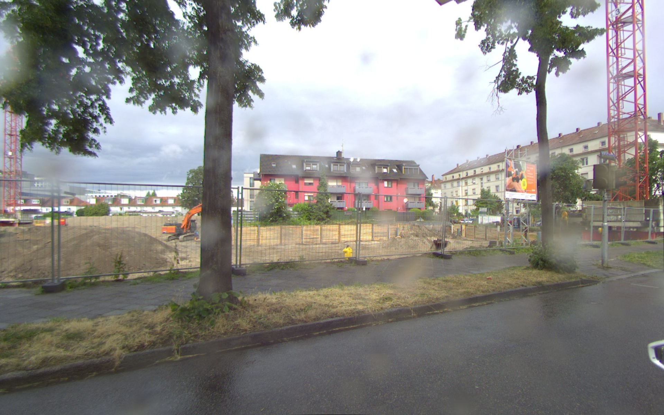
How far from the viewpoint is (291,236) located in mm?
45974

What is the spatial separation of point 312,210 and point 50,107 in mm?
45471

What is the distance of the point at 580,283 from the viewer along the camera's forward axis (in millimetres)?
8140

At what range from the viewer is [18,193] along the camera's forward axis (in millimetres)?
70829

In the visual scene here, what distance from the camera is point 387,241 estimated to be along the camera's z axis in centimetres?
4100

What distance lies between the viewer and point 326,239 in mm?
48703

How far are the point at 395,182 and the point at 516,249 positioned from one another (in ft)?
188

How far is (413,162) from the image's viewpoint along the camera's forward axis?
234ft

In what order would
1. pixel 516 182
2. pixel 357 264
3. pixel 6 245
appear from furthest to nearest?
pixel 6 245 > pixel 516 182 > pixel 357 264

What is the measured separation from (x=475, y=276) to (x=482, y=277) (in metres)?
0.15

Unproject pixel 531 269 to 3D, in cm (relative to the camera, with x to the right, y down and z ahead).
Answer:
(486, 142, 840)

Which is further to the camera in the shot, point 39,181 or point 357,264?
point 357,264

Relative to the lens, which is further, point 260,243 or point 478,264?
point 260,243

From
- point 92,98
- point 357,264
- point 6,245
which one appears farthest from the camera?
point 6,245

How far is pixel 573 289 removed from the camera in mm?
8412

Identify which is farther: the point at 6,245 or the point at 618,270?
the point at 6,245

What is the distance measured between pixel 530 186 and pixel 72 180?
794 inches

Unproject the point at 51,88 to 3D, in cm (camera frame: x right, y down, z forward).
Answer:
(-383, -158, 461)

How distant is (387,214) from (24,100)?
53.5 meters

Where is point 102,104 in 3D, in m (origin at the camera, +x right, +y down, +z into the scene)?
(-3.88, -1.69, 5.68)

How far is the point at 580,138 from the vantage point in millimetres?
68280

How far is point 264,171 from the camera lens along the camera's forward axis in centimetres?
6238

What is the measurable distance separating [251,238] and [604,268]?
125 feet
